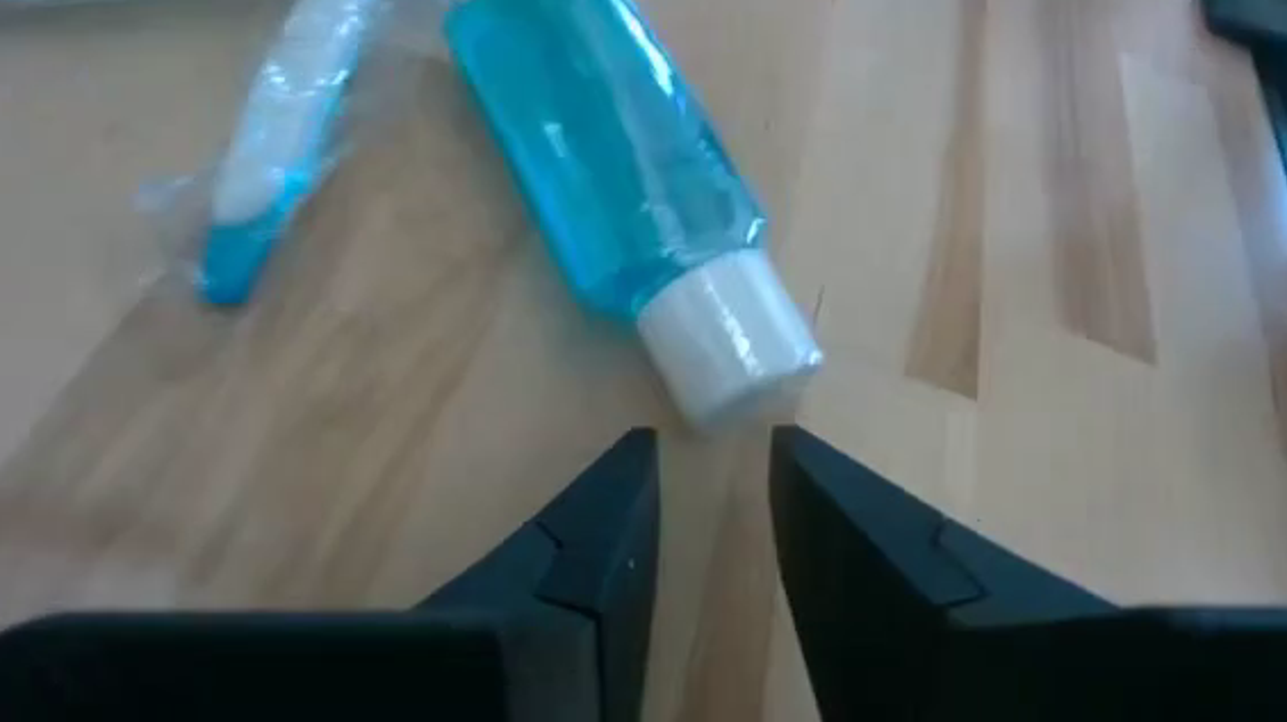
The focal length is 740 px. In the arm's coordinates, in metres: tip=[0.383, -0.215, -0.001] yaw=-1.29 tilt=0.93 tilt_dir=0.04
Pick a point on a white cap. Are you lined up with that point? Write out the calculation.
White cap: at (723, 324)
Going straight down, the gripper lands at: (703, 465)
Error right in the image ≈ -0.003 m
Error up in the image ≈ 0.014 m
Image right, in the arm's axes = (cos(yaw), sin(yaw)) = (cos(-1.29), sin(-1.29)) = (0.277, -0.961)
Image up, in the arm's axes = (-sin(yaw), cos(yaw)) = (0.961, 0.277)
Move = error right × image right + error up × image up = -0.003 × (0.277, -0.961) + 0.014 × (0.961, 0.277) = (0.013, 0.007) m
New position = tip + move = (0.383, -0.215) + (0.013, 0.007) = (0.396, -0.208) m
Length of the move = √(0.013² + 0.007²) = 0.015 m
Lined up (within 0.02 m)? 0.015 < 0.02, so yes
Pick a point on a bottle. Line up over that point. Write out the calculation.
Bottle: at (641, 201)
Going straight down, the gripper lands at: (703, 465)
Error right in the image ≈ -0.017 m
Error up in the image ≈ 0.033 m
Image right, in the arm's axes = (cos(yaw), sin(yaw)) = (cos(-1.29), sin(-1.29)) = (0.277, -0.961)
Image up, in the arm's axes = (-sin(yaw), cos(yaw)) = (0.961, 0.277)
Move = error right × image right + error up × image up = -0.017 × (0.277, -0.961) + 0.033 × (0.961, 0.277) = (0.027, 0.025) m
New position = tip + move = (0.383, -0.215) + (0.027, 0.025) = (0.410, -0.190) m
Length of the move = √(0.027² + 0.025²) = 0.037 m
Lined up already (within 0.02 m)? 0.037 ≥ 0.02, so no
